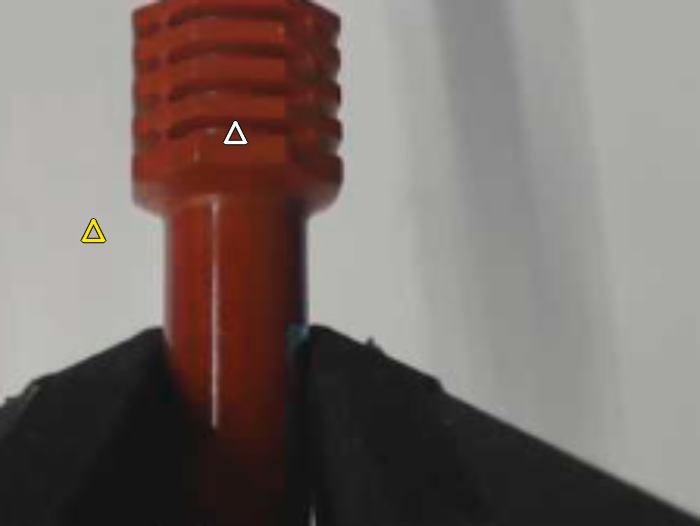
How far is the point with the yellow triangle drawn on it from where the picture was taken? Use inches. Approximately 9.1 inches.
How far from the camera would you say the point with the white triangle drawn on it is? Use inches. Approximately 5.9 inches.
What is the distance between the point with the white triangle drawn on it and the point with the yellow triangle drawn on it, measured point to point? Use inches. Approximately 3.5 inches.
